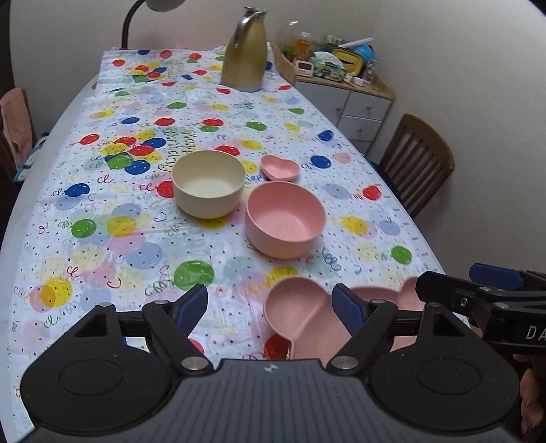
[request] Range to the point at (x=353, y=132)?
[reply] I'd estimate 117.2 centimeters.
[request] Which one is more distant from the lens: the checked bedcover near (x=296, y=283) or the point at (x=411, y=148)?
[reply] I don't see any checked bedcover in this image.
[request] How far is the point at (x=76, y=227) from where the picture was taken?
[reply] Somewhere near 30.1 centimeters.
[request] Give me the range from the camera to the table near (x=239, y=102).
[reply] 64.2 centimeters or so.
